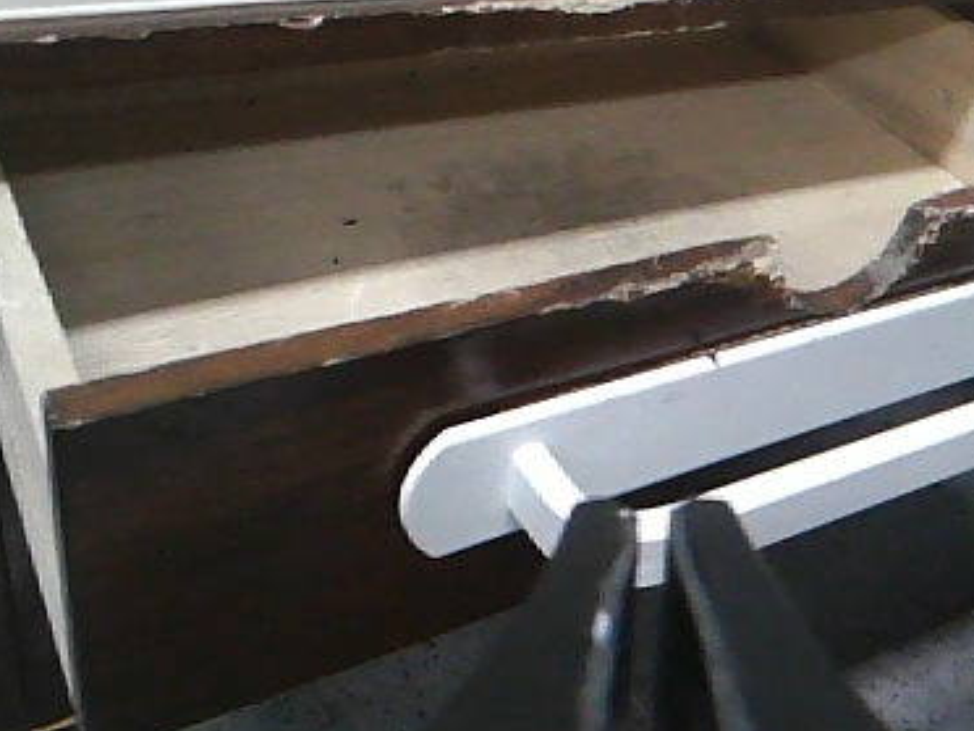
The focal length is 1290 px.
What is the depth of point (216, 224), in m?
0.357
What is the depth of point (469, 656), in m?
0.398
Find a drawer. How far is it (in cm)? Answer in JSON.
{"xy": [252, 279], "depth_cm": 33.9}
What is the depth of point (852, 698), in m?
0.082
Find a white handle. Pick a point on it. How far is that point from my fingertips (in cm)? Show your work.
Where the fingertips would meet: at (654, 593), depth ≈ 11.6 cm
White handle: at (490, 475), depth ≈ 23.5 cm
Ahead = object depth - fingertip depth = 23.5 - 11.6 = 11.9 cm
Right of the fingertips ≈ -3.0 cm
Down from the fingertips ≈ 1.2 cm
Straight-line distance = √(ahead² + right² + down²) = √(11.9² + (-3.0)² + 1.2²) = 12.3 cm
